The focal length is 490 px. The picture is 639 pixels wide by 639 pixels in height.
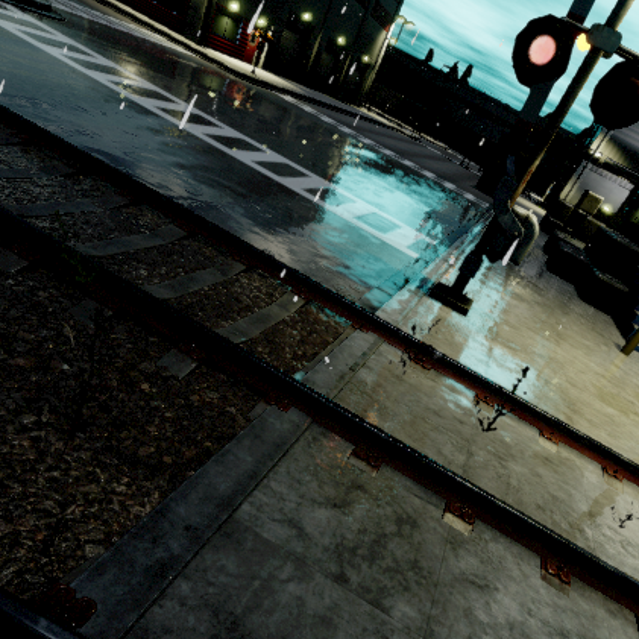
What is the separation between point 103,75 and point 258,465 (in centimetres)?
1347

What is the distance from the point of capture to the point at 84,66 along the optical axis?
13.5 metres

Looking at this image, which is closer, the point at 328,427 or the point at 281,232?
the point at 328,427

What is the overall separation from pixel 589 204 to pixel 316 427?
2737cm

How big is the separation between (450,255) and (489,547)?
8601mm

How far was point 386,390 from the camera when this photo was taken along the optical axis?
460 cm

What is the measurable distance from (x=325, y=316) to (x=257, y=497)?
3.05m

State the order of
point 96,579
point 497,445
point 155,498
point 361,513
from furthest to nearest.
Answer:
point 497,445 → point 361,513 → point 155,498 → point 96,579

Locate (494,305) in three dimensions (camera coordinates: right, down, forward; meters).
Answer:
(3.30, -0.22, 9.00)

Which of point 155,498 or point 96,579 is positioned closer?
point 96,579

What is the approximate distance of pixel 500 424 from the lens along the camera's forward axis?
16.1 ft

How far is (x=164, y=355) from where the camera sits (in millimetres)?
3796

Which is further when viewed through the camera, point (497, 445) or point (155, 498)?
point (497, 445)

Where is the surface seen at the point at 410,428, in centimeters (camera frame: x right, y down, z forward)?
(81, 98, 417)

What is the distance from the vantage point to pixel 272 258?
5.90 meters

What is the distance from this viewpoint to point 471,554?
307 centimetres

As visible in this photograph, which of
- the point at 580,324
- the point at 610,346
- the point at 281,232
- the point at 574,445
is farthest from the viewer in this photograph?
the point at 580,324

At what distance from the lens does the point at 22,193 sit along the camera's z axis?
545 cm

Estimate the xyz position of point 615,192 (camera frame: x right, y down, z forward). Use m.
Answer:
(28.30, -11.94, 46.12)

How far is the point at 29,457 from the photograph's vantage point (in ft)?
8.86

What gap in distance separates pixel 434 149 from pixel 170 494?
66.2 meters

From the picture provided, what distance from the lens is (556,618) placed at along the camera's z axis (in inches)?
111

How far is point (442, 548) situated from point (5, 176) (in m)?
5.65
